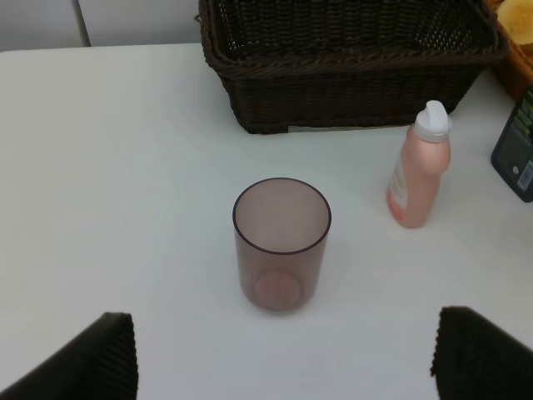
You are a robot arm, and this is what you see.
Q1. How wide do my fingers need to spread to hold the cup?
A1. 62 mm.

Q2. Actual length of the cup, please.
A2. 109 mm.

Q3. please estimate depth for the pink bottle near [418, 171]
A3. 425 mm.

